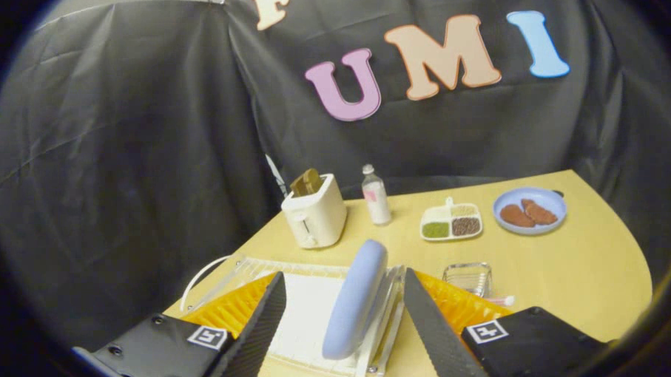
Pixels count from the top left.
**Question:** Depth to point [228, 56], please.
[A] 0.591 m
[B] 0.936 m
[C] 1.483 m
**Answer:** B

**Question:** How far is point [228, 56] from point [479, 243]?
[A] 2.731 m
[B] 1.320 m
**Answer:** B

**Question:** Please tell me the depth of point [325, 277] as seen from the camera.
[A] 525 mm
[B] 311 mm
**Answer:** A

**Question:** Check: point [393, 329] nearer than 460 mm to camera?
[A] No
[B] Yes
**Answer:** B

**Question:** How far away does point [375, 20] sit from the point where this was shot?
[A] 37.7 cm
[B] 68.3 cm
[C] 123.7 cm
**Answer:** B

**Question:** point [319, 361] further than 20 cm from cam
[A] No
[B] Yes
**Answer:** B

